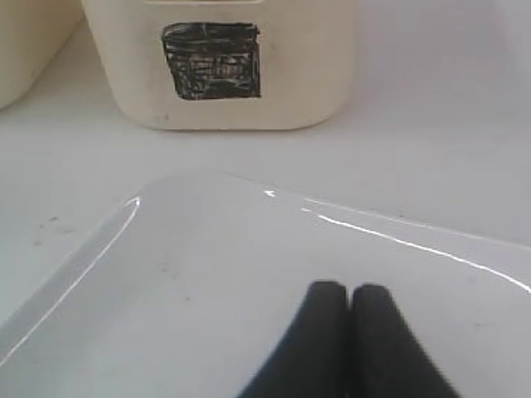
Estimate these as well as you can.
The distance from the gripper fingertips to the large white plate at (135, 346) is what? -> Roughly 23.2 cm.
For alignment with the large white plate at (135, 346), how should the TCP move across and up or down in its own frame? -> 9.4 cm to the left, then 12.7 cm down.
